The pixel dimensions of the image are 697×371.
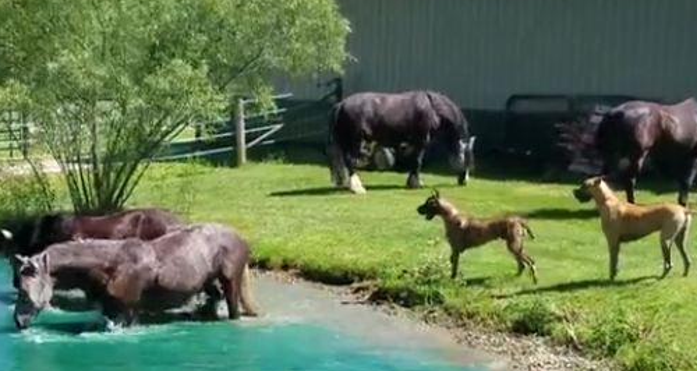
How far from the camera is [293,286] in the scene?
16626 millimetres

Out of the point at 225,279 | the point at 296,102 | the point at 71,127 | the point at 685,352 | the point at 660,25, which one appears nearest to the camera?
the point at 685,352

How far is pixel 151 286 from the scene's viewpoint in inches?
565

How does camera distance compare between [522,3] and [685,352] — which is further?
[522,3]

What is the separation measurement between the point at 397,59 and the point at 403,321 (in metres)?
14.7

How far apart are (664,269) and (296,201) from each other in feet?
26.6

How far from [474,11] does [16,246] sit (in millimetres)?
13133

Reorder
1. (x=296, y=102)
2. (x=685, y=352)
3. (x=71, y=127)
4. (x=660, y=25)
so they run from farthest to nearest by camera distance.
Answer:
(x=296, y=102) > (x=660, y=25) > (x=71, y=127) > (x=685, y=352)

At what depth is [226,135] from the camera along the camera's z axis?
29.1m

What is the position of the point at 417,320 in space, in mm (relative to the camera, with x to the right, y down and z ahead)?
(664, 1298, 14847)

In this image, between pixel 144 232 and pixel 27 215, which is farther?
pixel 27 215

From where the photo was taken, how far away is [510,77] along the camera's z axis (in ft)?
90.0

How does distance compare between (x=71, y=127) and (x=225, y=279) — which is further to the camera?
(x=71, y=127)

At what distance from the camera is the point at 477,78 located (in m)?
28.0

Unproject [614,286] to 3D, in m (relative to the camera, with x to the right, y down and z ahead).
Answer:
(2.48, 0.95, 14.50)

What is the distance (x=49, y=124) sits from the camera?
728 inches

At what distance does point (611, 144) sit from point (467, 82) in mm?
8073

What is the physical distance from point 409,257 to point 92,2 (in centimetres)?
532

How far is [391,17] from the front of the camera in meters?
29.2

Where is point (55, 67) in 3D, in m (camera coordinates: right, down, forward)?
(-3.41, -1.37, 17.74)

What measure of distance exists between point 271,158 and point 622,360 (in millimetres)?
16913

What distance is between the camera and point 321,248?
17.6m

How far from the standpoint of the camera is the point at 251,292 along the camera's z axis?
51.6 feet
